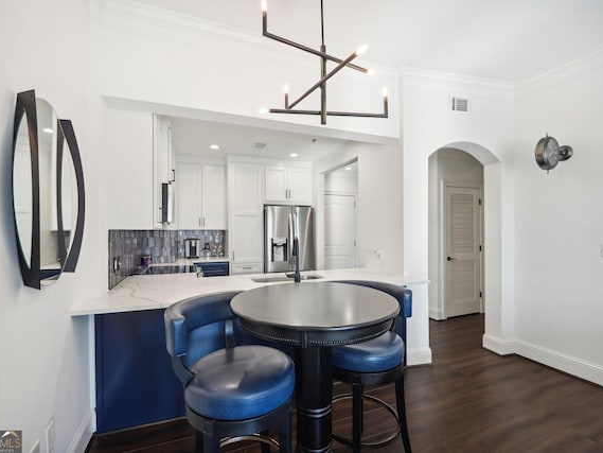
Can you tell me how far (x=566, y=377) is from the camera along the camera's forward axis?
2.73 metres

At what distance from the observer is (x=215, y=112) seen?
7.25 feet

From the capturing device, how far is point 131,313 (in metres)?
1.90

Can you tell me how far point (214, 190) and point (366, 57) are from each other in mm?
3237

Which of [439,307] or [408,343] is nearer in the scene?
[408,343]

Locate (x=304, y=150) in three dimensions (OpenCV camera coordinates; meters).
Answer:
(0.04, -1.15, 4.45)

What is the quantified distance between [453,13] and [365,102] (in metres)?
0.89

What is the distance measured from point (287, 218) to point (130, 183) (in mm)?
3117

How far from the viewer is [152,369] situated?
6.34 feet

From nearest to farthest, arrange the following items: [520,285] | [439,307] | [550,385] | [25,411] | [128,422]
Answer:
[25,411] < [128,422] < [550,385] < [520,285] < [439,307]

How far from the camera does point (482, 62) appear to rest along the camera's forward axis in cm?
278

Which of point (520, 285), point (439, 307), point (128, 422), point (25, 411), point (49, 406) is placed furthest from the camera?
point (439, 307)

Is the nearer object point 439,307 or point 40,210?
point 40,210

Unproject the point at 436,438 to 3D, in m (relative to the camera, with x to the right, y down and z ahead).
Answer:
(0.83, 1.31, 1.85)

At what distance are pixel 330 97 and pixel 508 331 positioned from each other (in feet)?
10.1

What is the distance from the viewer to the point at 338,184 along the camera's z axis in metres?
5.63

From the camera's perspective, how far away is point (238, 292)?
169 cm

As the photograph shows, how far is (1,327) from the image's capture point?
0.94m

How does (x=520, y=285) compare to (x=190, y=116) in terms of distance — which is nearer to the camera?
(x=190, y=116)

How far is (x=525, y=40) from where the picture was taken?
8.08 ft

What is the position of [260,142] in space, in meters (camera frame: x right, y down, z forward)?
(-0.59, -1.17, 4.12)

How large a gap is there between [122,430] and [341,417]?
4.74 ft

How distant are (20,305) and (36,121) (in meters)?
0.68
